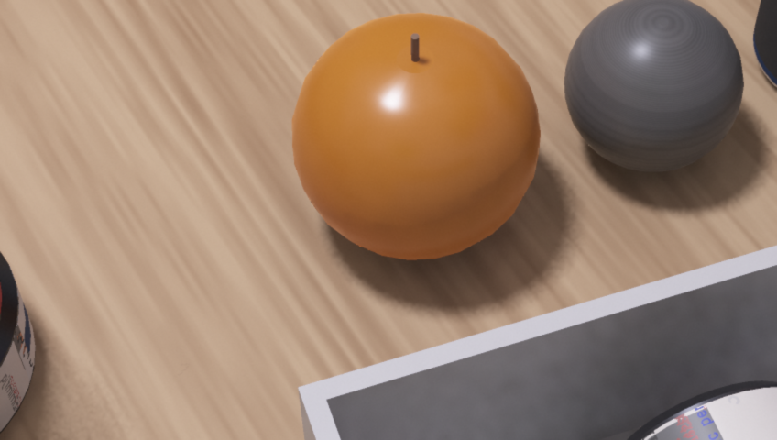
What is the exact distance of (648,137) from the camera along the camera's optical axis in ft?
1.695

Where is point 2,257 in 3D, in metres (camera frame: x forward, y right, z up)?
(0.499, -0.120, -0.012)

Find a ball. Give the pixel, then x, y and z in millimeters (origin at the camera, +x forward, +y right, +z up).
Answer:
(653, 83), at (509, 84, 43)

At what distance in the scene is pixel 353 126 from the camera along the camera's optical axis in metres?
0.484

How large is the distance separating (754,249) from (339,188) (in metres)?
0.145

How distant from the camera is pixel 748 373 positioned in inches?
19.19

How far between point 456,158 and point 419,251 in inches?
1.49

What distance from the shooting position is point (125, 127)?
57.0cm

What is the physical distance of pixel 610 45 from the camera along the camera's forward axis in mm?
517

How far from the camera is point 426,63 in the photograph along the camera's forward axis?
48.7 cm

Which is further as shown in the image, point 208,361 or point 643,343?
point 208,361

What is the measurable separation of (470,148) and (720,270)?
0.087 m

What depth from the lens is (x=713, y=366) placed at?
1.561 ft

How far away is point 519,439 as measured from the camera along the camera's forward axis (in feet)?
1.548

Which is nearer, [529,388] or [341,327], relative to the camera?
[529,388]

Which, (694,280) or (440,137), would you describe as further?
(440,137)

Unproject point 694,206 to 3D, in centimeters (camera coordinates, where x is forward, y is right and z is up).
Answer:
(54.5, 10.4, 0.5)

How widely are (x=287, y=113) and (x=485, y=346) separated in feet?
0.574
